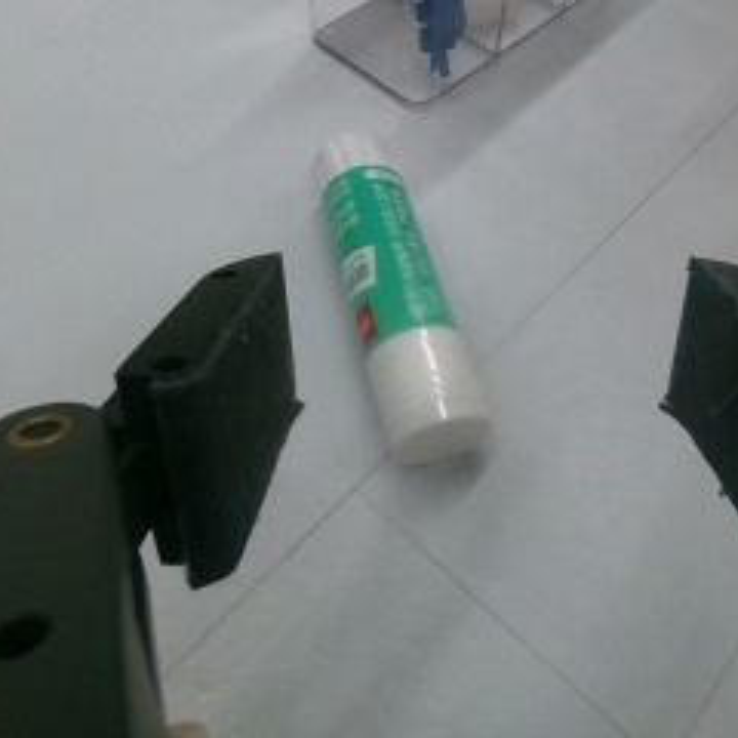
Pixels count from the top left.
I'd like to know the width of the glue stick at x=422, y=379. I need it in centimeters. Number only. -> 2.3
